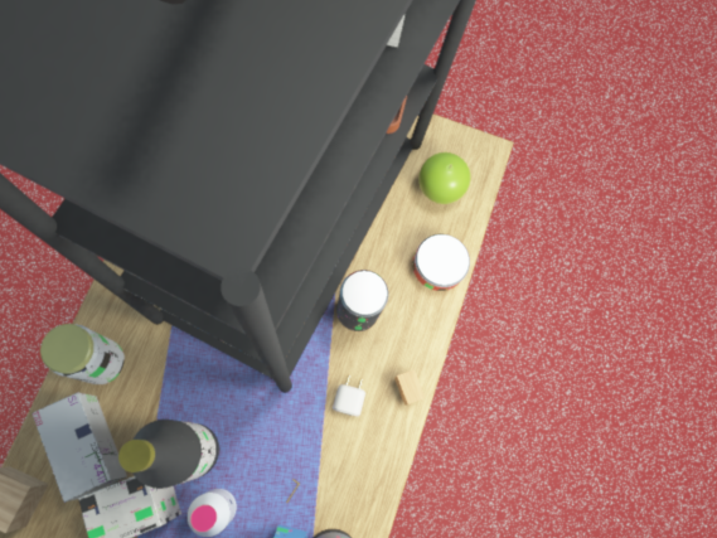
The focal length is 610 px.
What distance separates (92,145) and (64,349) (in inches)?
19.82

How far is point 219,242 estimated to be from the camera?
1.069 feet

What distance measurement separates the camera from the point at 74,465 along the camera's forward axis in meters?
0.783

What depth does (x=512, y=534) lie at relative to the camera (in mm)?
1577

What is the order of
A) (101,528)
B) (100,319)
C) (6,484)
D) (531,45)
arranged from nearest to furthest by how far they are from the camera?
1. (101,528)
2. (6,484)
3. (100,319)
4. (531,45)

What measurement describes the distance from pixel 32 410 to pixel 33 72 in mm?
672

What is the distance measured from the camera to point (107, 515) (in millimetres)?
725

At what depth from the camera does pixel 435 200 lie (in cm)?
96.5

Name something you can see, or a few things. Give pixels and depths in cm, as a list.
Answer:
- jar (82, 354): 75.6 cm
- bottle (211, 512): 73.8 cm
- can (441, 262): 93.7 cm
- block (410, 387): 88.7 cm

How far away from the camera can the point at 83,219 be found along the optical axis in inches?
20.77

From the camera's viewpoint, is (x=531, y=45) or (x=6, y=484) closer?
(x=6, y=484)

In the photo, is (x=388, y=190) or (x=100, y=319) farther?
(x=388, y=190)

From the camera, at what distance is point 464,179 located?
94.3 centimetres

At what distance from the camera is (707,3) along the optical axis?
2077 mm

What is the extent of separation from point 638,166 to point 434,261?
48.93 inches

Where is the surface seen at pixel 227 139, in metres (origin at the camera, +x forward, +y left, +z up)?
(0.342, 0.073, 0.072)

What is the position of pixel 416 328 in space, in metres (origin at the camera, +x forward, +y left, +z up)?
(0.942, -0.089, -0.091)

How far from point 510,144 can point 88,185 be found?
83.3 cm
